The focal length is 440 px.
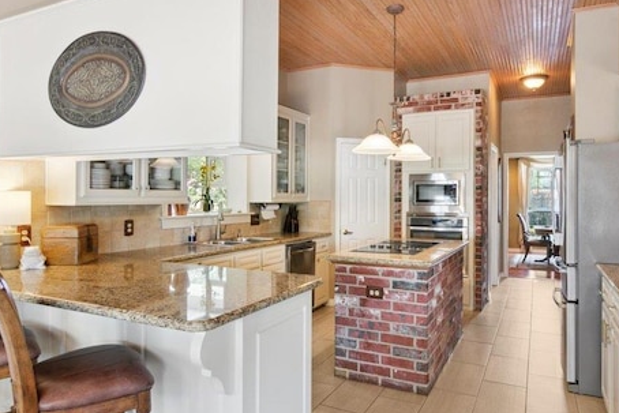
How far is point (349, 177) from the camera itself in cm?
528

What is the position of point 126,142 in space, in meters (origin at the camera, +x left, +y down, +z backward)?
(0.92, -0.32, -2.19)

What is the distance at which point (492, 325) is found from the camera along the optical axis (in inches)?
179

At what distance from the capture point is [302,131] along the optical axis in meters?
5.24

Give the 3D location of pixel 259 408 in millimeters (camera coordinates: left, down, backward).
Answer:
(210, 851, -1863)

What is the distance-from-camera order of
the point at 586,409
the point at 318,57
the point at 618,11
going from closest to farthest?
the point at 586,409 → the point at 618,11 → the point at 318,57

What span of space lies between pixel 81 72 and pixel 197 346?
163cm

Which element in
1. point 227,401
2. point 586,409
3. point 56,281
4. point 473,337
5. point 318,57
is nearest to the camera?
point 227,401

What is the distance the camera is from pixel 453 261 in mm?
3760

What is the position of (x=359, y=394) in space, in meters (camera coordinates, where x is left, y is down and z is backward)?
(-0.33, 1.25, -2.94)

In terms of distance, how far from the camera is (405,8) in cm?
366

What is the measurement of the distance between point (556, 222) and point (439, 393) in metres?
1.65

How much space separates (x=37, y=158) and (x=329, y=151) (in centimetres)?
323

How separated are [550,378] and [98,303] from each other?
309cm

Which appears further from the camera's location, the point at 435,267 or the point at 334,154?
the point at 334,154

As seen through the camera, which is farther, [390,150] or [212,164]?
[212,164]

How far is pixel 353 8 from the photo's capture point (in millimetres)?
3670

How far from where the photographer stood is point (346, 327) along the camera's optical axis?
3187 mm

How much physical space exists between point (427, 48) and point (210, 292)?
3.82m

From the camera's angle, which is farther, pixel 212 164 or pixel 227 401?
pixel 212 164

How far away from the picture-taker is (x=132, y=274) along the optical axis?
2.37 metres

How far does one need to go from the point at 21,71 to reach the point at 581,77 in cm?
393

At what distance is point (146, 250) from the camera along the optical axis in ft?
11.9
